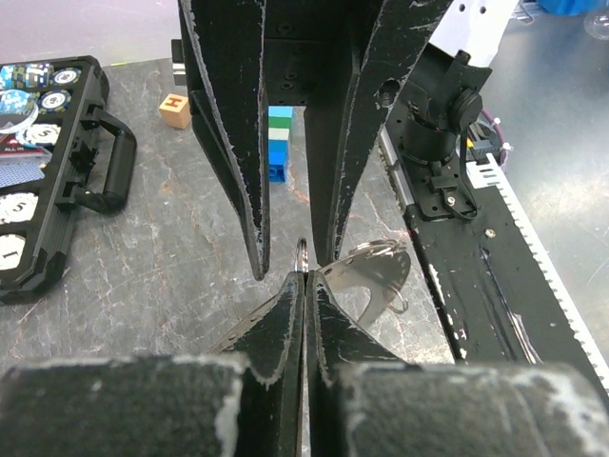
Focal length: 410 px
Q: what depth is the spot at pixel <129, 104> at
Measure in centimetres. Answer in JSON.
A: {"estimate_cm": 57.7}
Q: How far from the camera would you say the spot at pixel <441, 248> is (centimetres)? Answer in JSON.
A: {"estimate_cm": 44.0}
Q: How far would I have to move to get from the spot at pixel <589, 267> to the spot at pixel <244, 142> in a straight line (centimetres)? Answer in JSON.
A: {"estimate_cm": 43.6}
Q: From where this photo was taken, how far away is the spot at pixel <21, 246> (centimetres)? Answer in JSON.
A: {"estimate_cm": 39.9}
Q: Roughly how much farther back than the spot at pixel <244, 142> is the spot at pixel <441, 344> (centimetres)? Answer in JSON.
A: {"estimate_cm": 25.5}
Q: How far away does the spot at pixel <589, 267> sit from the point where this was shot (centimetres)? Answer in JSON.
A: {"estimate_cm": 42.2}
Q: Give me the range from the camera to the spot at pixel <193, 300>. Measure in centimetres. Answer in JSON.
A: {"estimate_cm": 41.8}
